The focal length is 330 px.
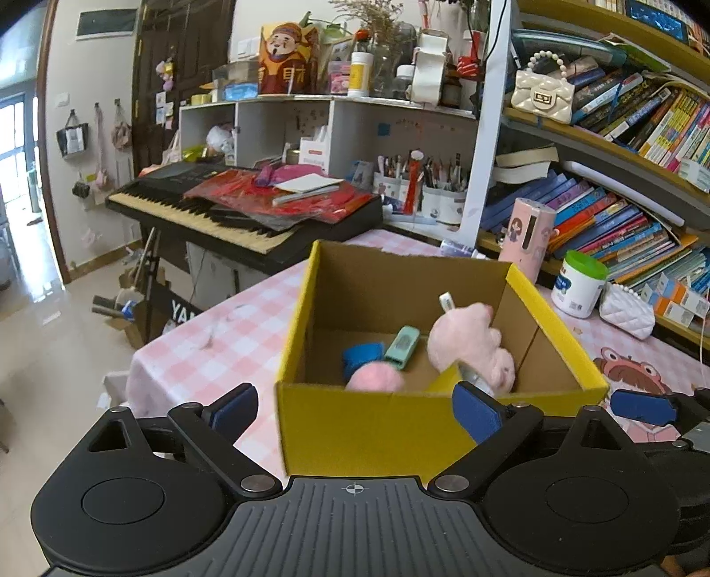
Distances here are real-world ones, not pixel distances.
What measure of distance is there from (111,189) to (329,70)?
198.1 centimetres

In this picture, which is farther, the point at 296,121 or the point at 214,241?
the point at 296,121

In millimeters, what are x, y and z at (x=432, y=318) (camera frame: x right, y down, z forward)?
(94, 16, 404)

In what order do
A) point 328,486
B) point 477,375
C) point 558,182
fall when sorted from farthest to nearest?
point 558,182 → point 477,375 → point 328,486

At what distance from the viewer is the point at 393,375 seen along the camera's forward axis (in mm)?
241

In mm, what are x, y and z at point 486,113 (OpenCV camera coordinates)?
(249, -371, 527)

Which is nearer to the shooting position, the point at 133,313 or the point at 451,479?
the point at 451,479

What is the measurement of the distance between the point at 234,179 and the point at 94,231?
1.861 meters

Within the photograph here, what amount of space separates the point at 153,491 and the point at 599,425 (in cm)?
11.6

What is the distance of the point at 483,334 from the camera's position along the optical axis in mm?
322

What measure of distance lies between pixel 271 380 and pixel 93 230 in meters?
2.388

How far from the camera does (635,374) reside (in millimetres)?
387

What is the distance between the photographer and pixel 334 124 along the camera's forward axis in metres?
0.784

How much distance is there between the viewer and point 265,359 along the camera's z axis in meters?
0.359

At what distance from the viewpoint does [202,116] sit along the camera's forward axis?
111.3 centimetres

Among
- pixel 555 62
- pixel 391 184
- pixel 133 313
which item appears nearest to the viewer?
pixel 555 62

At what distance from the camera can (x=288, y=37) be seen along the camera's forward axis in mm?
674

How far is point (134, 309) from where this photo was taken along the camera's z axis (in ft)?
3.913

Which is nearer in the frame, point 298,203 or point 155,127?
point 298,203

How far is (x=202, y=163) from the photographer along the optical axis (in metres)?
1.060

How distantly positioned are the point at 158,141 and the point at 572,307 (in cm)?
224.4

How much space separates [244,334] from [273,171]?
23.18 inches

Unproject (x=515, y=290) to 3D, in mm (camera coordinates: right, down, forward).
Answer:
(183, -18, 352)
